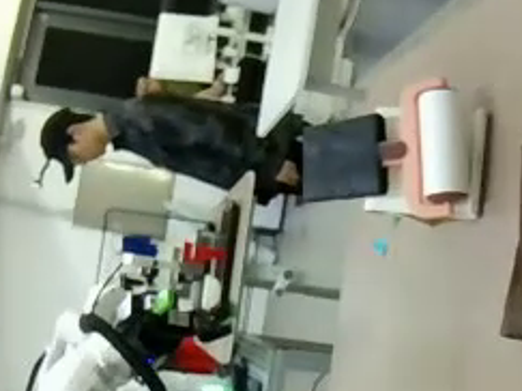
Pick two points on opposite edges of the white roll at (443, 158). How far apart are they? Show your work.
Actual size ≈ 10.4 cm
Opposite edges: (438, 89), (447, 200)
Size in pixels = √((447 − 438)² + (200 − 89)²) = 111 px
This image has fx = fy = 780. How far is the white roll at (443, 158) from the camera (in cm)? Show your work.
Distance = focal length × actual size / size in pixels = 780 × 10.4 / 111 = 73.1 cm
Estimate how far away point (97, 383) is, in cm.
98.2
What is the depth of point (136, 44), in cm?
627.4
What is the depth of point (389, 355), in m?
0.921
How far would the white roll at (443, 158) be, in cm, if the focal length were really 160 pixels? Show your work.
Distance = focal length × actual size / size in pixels = 160 × 10.4 / 111 = 15.0 cm
